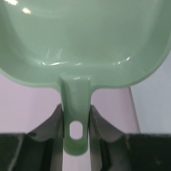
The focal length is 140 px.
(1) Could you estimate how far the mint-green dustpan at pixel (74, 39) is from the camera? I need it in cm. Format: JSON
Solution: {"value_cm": 12.1}
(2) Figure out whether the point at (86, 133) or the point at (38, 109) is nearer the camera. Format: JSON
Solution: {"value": "point at (86, 133)"}
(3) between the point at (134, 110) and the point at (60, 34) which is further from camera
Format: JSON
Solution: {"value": "point at (134, 110)"}
